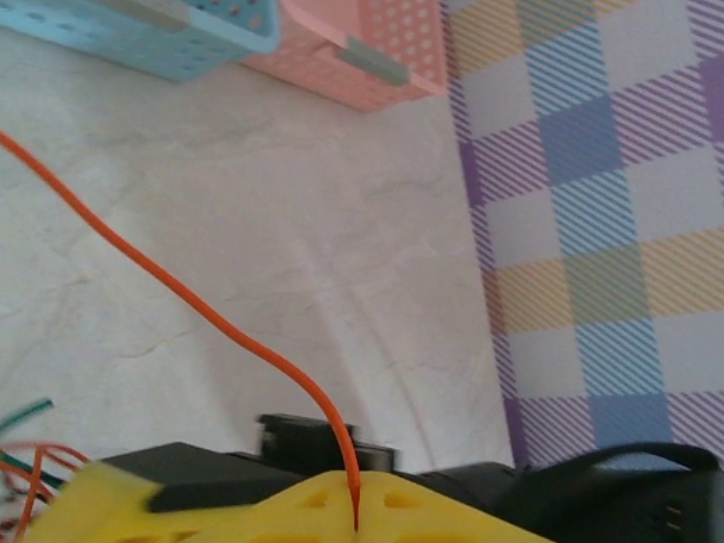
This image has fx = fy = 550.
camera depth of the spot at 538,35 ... 68.9 cm
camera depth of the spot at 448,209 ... 63.0 cm
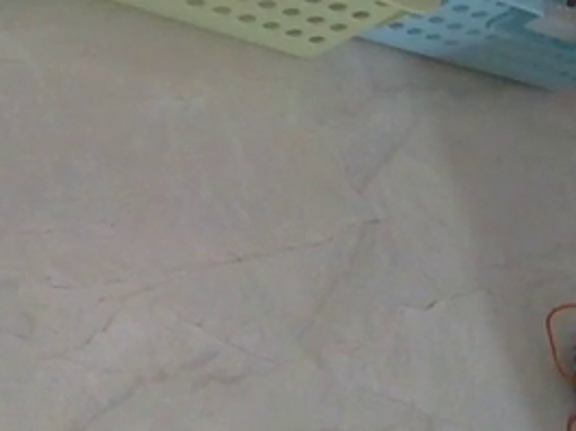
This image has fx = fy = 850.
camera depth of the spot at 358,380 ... 42.6 cm
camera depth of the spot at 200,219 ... 38.9 cm
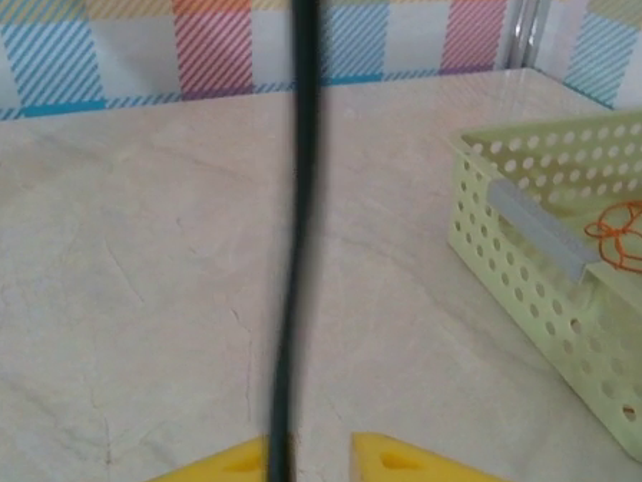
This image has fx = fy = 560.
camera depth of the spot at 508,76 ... 71.0 cm
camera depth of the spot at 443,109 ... 61.1 cm
